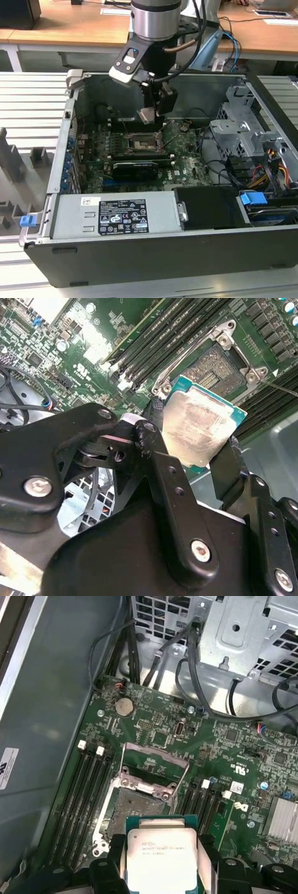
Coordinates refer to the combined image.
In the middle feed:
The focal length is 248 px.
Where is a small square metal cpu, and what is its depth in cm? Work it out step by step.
Location: (205, 422)
Endpoints: (164, 408), (224, 443)
Apparent span = sqrt((224 - 164)^2 + (443 - 408)^2) = 69 px
Real span: about 4.2 cm
Depth = focal length * real span / apparent span = 248 * 4.2 / 69 = 15.1 cm
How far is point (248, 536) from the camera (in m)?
0.09
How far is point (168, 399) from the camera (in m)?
0.14
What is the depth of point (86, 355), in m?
0.24
